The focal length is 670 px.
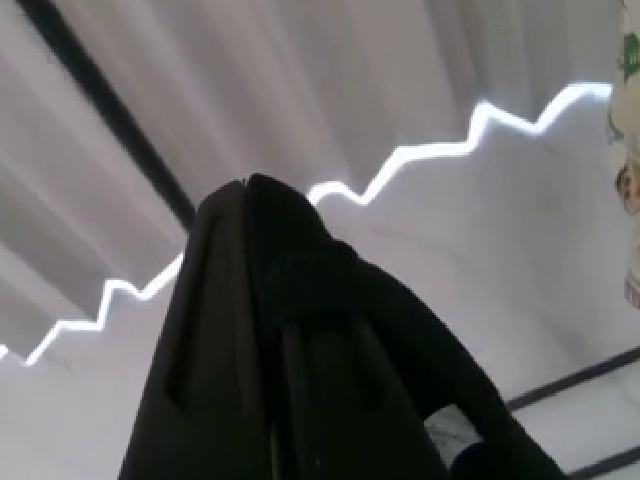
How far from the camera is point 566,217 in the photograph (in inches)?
55.73

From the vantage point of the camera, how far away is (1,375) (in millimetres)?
1549

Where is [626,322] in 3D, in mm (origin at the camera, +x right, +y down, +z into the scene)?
(530, 146, 1306)

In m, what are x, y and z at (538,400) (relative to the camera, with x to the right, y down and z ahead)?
(0.377, 0.286, 1.287)

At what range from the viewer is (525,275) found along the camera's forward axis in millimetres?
1384

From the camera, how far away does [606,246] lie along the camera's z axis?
137.9 cm

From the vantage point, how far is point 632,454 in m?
1.198

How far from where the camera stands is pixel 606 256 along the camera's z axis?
4.495 ft

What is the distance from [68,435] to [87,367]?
0.513 ft

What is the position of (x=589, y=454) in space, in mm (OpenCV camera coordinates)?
(438, 357, 1222)

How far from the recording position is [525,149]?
1496mm

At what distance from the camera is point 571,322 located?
1.333 meters

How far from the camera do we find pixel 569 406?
1.266m
